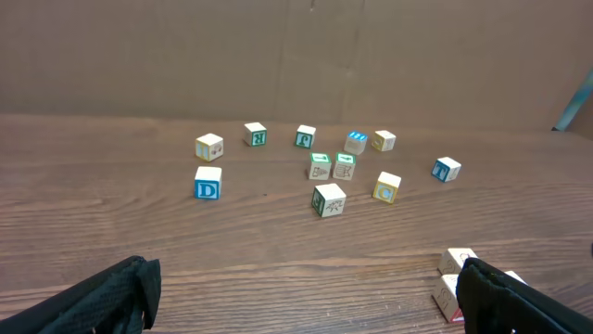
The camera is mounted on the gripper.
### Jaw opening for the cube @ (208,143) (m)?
0.040 m

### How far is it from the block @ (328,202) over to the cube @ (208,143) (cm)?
20.1 cm

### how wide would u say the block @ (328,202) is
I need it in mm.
42 mm

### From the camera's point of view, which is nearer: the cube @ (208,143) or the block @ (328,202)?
the block

